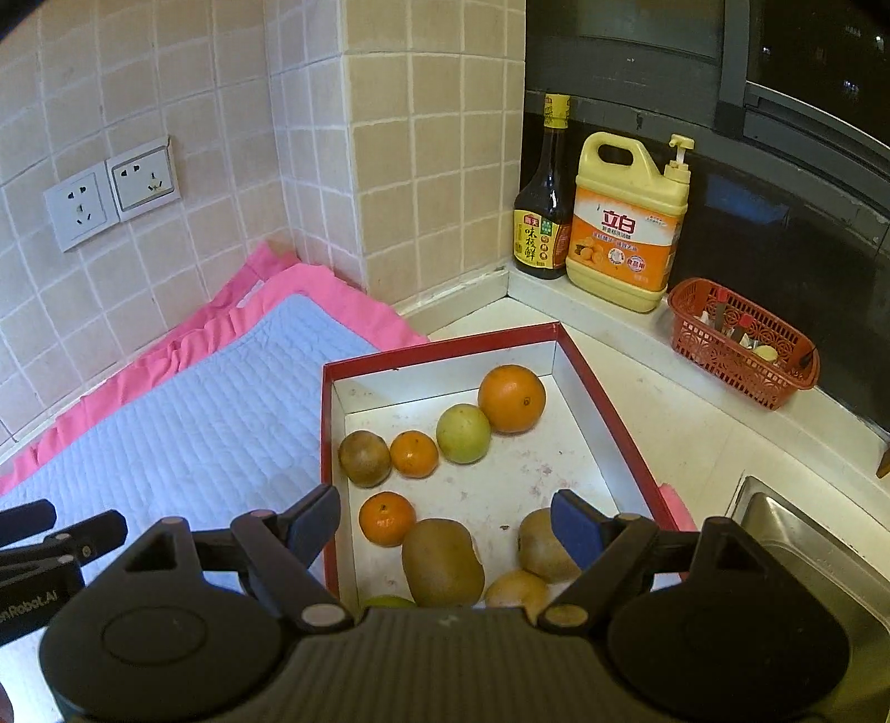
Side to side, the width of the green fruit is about 4.5 cm.
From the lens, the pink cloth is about 46.5 cm away.
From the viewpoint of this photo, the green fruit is 32.5 cm away.
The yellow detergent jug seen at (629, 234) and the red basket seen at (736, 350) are 19.1 cm apart.
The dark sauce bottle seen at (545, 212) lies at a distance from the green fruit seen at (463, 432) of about 34.8 cm.
